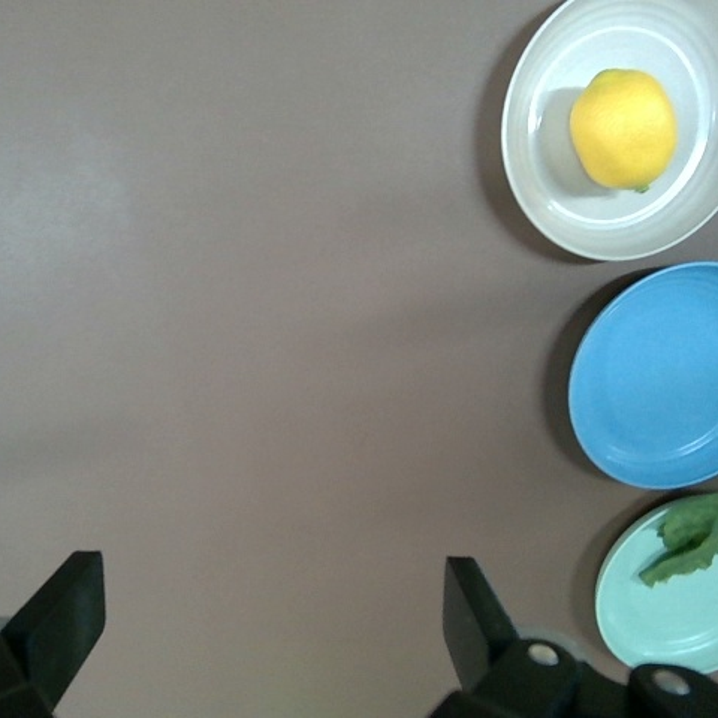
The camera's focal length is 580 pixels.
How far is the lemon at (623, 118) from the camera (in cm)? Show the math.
Physical size ≈ 7.7 cm
Endpoints: (619, 189), (627, 71)
Size in pixels = √((627 − 619)² + (189 − 71)²) = 118 px
Distance from the camera = focal length × physical size ÷ size in pixels = 580 × 7.7 ÷ 118 = 37.8 cm
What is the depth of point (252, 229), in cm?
44.5
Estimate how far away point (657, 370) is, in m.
0.50
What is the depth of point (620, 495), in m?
0.53
